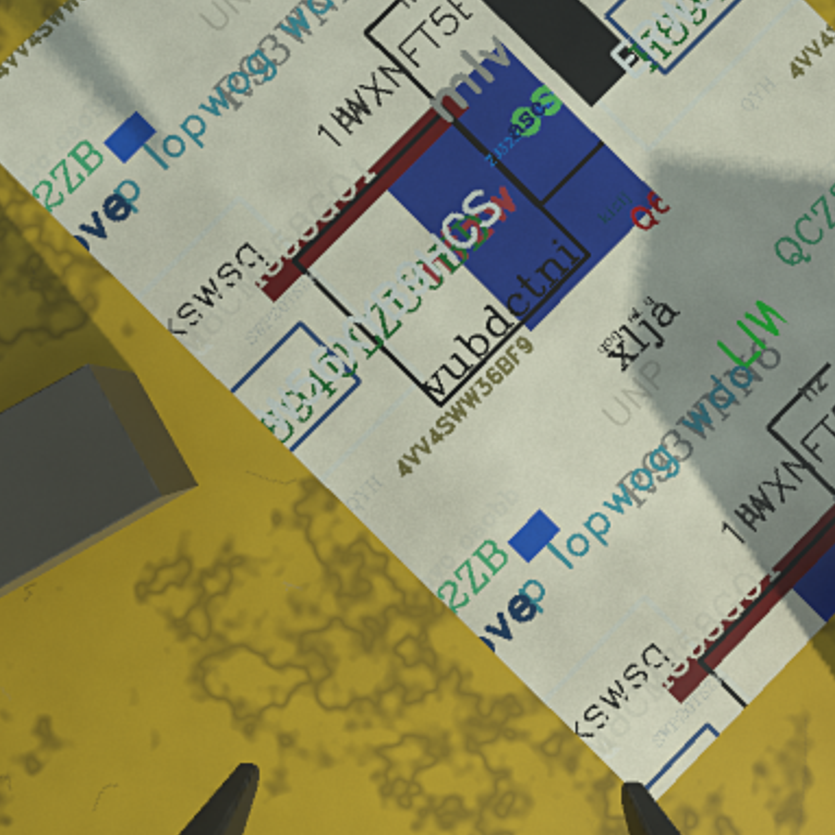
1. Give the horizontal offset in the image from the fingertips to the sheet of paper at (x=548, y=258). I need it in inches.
Best guess: 1.2 inches right.
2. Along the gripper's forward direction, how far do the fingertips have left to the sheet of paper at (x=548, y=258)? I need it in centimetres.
The sheet of paper at (x=548, y=258): 11.9 centimetres.
